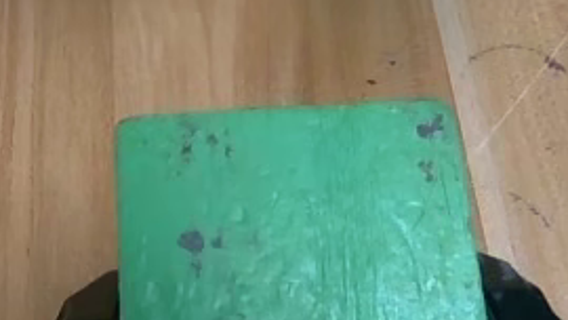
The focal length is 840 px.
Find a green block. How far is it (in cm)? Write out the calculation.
Position in the image: (306, 310)
Opposite edges: (121, 289), (476, 270)
Size in the image = √((476 − 121)² + (289 − 270)²) = 356 px
Actual size ≈ 4.1 cm
Depth = focal length × actual size / size in the image = 840 × 4.1 / 356 = 9.7 cm
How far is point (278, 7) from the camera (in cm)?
21.1
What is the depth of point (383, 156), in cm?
10.0
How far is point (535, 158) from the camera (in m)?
0.189
